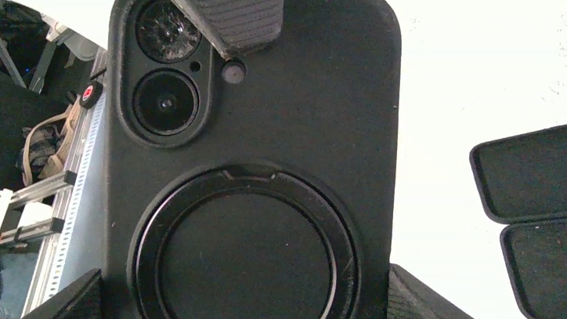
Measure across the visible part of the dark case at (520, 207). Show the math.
Physical span ≈ 14.6 cm
Edges: (520, 135), (520, 309)
Span in the image = 309 - 135 = 174 px
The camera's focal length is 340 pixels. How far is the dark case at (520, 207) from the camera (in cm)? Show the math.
Distance = focal length · physical span / span in the image = 340 · 14.6 / 174 = 28.5 cm
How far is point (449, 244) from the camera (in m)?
0.30
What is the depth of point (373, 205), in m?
0.09
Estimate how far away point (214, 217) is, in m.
0.08
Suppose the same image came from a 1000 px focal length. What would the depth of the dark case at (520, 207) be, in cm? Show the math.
Distance = focal length · physical span / span in the image = 1000 · 14.6 / 174 = 83.9 cm
